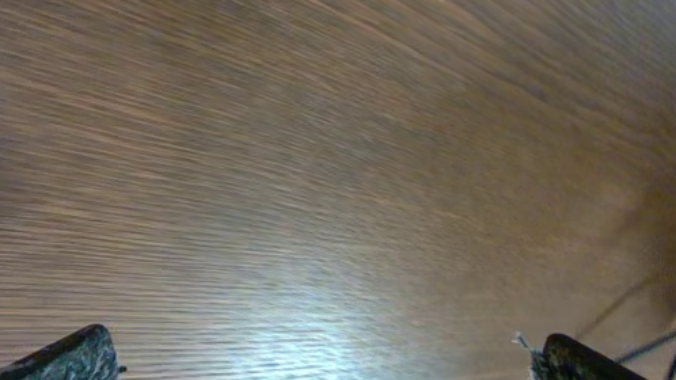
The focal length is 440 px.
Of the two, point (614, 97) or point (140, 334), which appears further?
point (614, 97)

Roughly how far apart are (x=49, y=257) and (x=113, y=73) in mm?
51

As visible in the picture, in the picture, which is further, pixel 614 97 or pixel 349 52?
pixel 614 97

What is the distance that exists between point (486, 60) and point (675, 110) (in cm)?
16.2

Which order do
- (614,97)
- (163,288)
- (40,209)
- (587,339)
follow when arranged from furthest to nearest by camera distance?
(587,339) > (614,97) > (163,288) > (40,209)

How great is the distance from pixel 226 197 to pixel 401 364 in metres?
0.111

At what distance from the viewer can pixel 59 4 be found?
10.5 cm

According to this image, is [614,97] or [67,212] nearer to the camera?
[67,212]

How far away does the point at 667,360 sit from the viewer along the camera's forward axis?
0.339 meters

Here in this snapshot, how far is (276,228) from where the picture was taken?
14.6cm

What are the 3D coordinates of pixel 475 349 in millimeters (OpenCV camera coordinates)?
(68, 78, 215)

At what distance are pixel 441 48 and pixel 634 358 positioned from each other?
28.4 cm

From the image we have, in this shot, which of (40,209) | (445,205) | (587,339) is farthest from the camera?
(587,339)

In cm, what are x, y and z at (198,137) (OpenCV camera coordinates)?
(-4.0, -1.5, 12.8)

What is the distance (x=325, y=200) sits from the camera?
0.503 feet

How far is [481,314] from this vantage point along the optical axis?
21.1 cm

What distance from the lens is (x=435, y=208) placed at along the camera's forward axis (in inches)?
7.09

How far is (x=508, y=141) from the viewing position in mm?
193

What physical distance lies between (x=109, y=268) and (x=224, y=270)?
3.3cm

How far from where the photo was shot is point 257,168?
0.138 metres

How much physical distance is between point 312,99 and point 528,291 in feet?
0.517

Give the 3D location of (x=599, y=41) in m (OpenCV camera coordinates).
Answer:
(0.124, -0.070, 0.209)

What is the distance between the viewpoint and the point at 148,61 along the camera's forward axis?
0.384 feet
